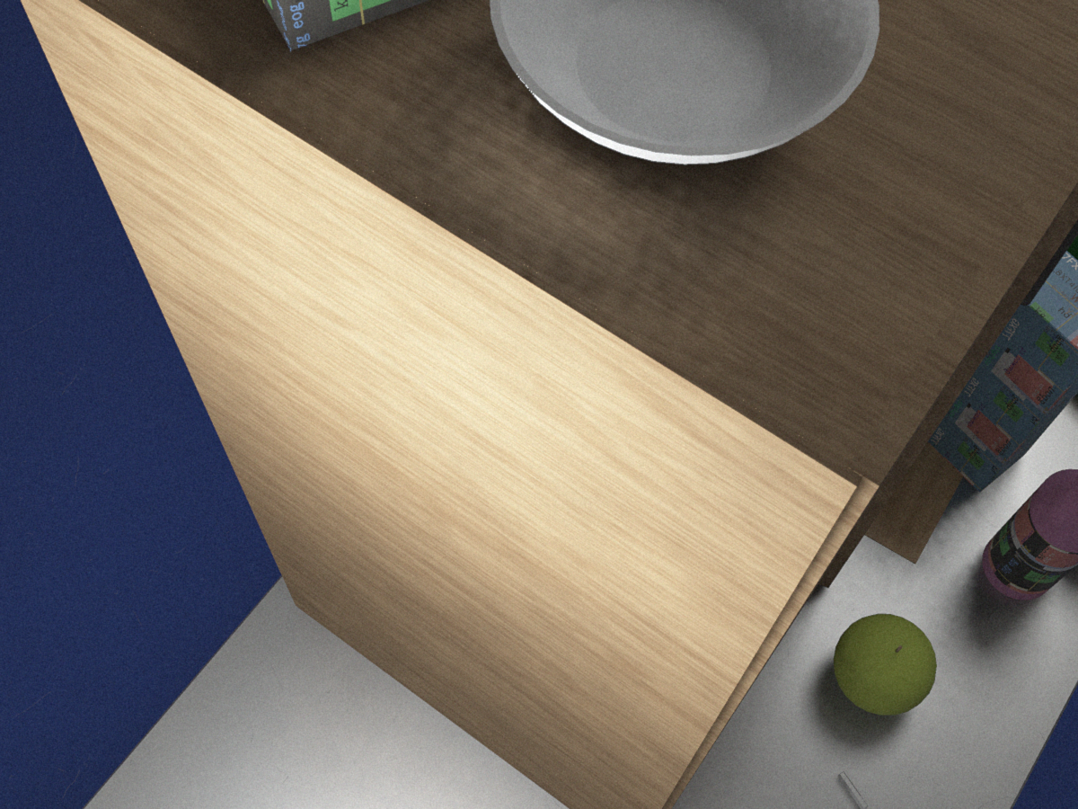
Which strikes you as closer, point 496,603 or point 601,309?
point 601,309

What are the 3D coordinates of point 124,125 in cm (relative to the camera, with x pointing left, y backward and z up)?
(15.4, -48.5, 10.4)

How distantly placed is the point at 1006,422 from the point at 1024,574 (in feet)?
0.399

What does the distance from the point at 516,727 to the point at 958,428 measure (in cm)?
46.2

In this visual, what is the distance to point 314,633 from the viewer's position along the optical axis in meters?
1.044

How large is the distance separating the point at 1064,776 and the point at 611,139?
150.4cm

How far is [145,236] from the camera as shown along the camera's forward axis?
57.0 centimetres

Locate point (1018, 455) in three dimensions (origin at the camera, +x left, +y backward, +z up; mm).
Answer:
(-401, -1088, -42)

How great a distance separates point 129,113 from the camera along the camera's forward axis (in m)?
0.473

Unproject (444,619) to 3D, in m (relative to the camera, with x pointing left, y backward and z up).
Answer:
(0.056, -0.769, -0.127)

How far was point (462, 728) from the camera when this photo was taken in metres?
1.008

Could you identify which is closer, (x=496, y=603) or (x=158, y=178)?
(x=158, y=178)

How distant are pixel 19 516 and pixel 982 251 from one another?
159.8 centimetres

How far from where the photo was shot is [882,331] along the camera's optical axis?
37.6 centimetres

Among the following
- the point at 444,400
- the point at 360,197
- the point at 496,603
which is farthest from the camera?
the point at 496,603

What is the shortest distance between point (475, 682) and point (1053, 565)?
465mm

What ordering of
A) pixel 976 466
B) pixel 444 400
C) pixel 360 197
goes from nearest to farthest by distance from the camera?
pixel 360 197
pixel 444 400
pixel 976 466

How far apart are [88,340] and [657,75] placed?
160.7 centimetres

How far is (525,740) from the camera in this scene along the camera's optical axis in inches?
35.04

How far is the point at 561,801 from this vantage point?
0.983m

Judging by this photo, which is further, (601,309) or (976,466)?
(976,466)

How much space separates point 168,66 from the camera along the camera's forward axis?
0.422 meters

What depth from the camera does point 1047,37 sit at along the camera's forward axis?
42.8 centimetres
